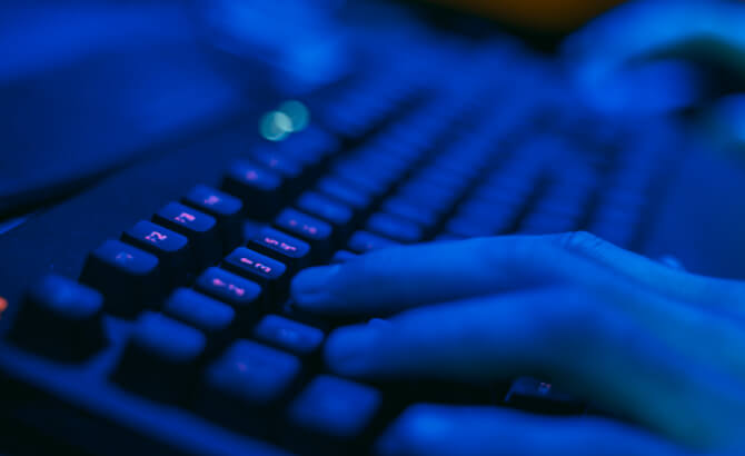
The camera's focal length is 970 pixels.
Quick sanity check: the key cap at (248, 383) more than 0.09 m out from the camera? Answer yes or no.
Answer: yes
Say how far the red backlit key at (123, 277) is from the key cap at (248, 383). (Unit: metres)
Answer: 0.039 m
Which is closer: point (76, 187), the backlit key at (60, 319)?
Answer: the backlit key at (60, 319)
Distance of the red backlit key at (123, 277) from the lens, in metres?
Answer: 0.211 m
